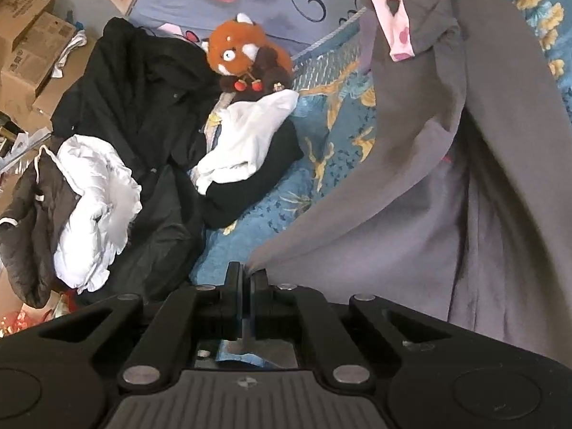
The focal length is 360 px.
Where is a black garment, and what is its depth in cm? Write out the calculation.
Pixel: (224, 201)
Edge pixels: (204, 218), (296, 139)
Apparent span = √((296 - 204)² + (218 - 139)²) = 121 px
True span ≈ 24.7 cm
Depth = focal length × true span / apparent span = 360 × 24.7 / 121 = 73.5 cm
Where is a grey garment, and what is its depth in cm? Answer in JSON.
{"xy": [481, 238], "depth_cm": 24.5}
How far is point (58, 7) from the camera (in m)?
1.276
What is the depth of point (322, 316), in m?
0.079
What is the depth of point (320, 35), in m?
0.771
